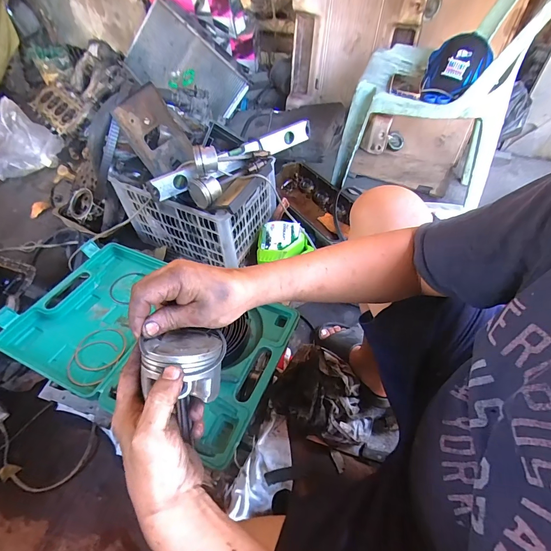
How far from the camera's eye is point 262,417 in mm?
751

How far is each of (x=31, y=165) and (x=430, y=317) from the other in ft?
5.195

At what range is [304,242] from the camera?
1038mm

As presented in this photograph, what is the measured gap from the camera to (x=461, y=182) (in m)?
1.250

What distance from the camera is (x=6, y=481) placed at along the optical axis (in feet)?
2.294

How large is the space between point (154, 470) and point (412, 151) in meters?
1.447

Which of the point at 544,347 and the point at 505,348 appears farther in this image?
the point at 505,348

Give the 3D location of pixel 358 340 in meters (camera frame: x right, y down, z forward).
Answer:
(0.214, 0.166, 0.815)

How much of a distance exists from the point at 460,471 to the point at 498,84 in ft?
2.933

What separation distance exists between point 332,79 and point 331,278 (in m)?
1.208

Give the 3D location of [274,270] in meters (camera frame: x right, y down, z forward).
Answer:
(-0.001, -0.005, 0.350)

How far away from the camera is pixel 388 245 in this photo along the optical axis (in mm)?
378

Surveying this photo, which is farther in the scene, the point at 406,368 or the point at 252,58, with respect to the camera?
the point at 252,58

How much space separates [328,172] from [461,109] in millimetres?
565

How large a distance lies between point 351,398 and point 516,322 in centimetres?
53.1

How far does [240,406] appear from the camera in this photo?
44.8 cm

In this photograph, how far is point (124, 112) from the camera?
0.821 m

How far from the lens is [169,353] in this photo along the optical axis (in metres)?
0.278

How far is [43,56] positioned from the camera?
1577 millimetres

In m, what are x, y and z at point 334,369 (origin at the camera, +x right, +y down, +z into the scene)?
(0.135, 0.214, 0.728)

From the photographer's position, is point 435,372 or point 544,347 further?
point 435,372

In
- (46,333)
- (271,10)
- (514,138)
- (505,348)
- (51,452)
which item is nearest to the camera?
(505,348)

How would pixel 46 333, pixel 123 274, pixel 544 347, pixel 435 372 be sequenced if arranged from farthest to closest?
pixel 123 274, pixel 46 333, pixel 435 372, pixel 544 347
